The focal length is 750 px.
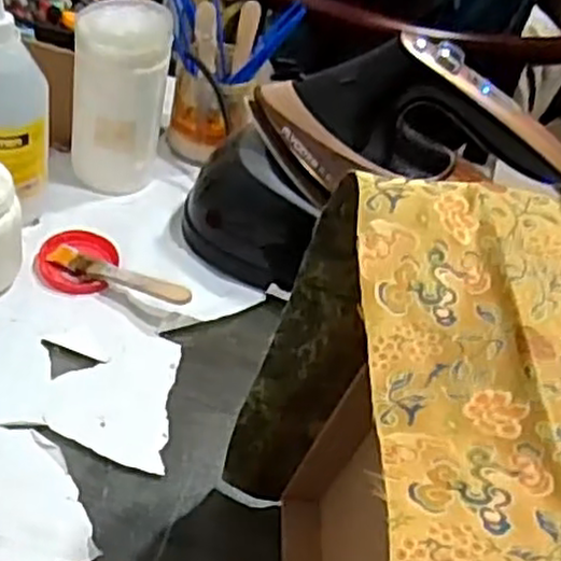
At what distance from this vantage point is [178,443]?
0.547 m

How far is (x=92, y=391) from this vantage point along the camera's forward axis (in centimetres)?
56.0

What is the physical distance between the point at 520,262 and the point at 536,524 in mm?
120

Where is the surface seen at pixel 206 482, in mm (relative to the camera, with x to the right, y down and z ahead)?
(-53, 147, 531)

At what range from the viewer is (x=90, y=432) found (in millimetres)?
531

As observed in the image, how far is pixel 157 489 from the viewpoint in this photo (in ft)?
1.675

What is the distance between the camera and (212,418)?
1.923 feet

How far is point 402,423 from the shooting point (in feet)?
0.897

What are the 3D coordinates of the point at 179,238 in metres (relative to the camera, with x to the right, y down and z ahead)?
(-0.097, -0.037, 0.721)

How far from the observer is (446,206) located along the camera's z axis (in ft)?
1.107

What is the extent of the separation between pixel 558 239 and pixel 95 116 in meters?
0.471

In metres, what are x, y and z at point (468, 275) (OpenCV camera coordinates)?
(0.073, 0.001, 0.323)

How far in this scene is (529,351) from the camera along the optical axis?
0.285 metres

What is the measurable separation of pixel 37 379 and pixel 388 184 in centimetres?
33.5

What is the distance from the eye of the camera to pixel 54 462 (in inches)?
19.86

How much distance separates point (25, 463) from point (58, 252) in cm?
21.7
